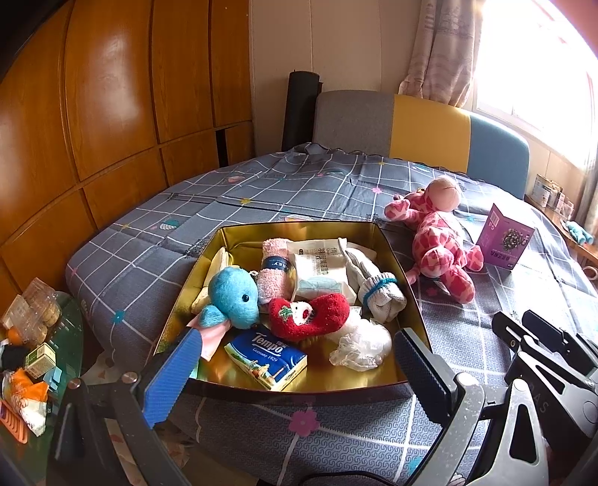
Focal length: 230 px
> Are the camera and the gold tin box located at x=299, y=231 less than 600mm apart? Format: JSON
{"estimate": true}
> What's the camera depth reading for the Tempo tissue pack, in millimeters? Roughly is fine. Format: JSON
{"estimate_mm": 215}
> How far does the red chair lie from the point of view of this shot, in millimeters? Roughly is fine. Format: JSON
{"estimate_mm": null}
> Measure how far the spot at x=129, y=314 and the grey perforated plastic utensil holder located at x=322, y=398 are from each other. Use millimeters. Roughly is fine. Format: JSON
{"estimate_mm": null}
> depth of the spot at x=266, y=111
Use millimeters. Roughly is fine. Format: JSON
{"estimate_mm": 1247}
